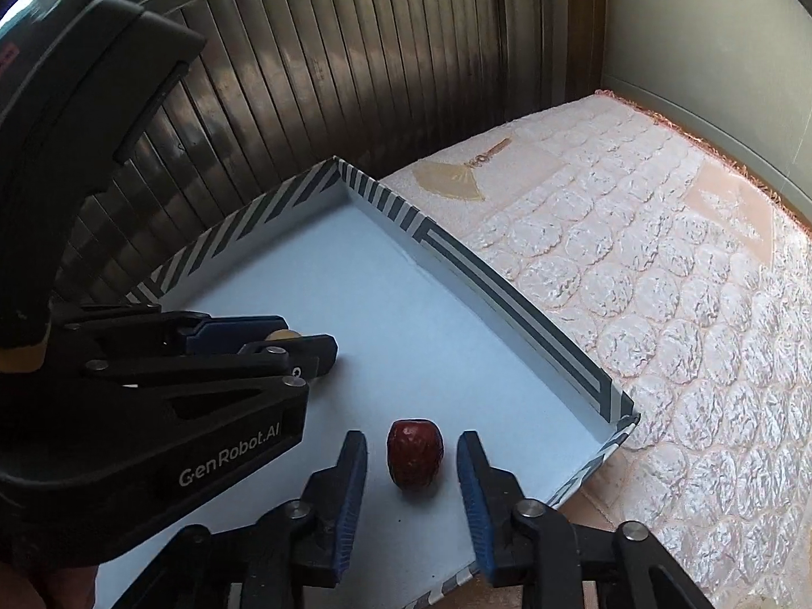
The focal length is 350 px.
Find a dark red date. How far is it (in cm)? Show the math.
Position in the image: (415, 454)
Edges: (386, 456), (443, 456)
Span in the image = 443 − 386 = 57 px
Physical span ≈ 2.1 cm
Distance = focal length × physical span / span in the image = 350 × 2.1 / 57 = 12.9 cm
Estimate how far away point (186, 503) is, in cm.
5.4
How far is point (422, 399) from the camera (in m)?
0.151
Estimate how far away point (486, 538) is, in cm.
7.5
